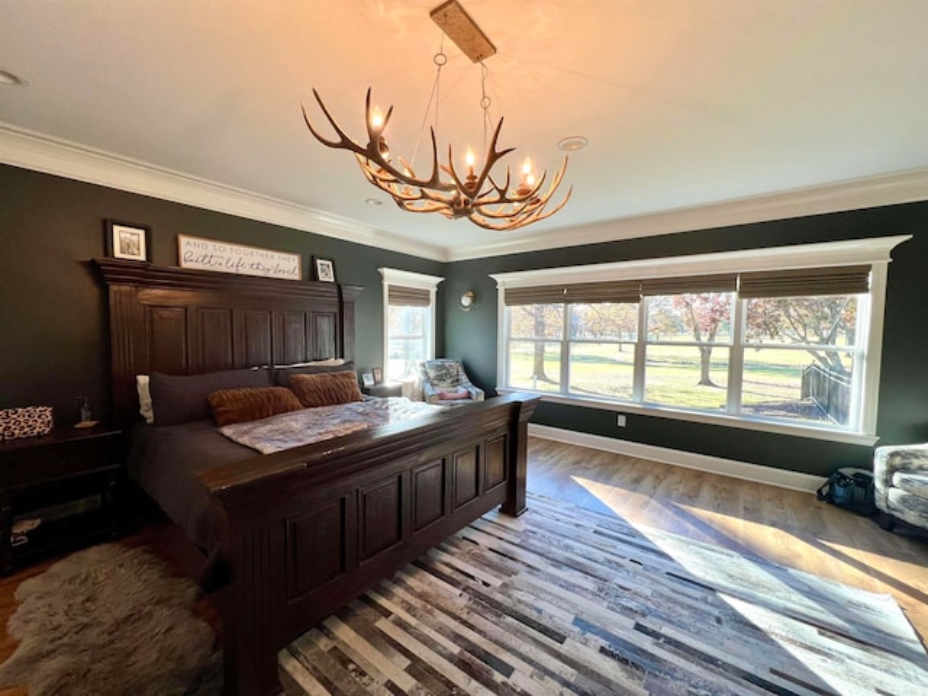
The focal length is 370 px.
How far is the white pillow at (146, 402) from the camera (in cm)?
274.4
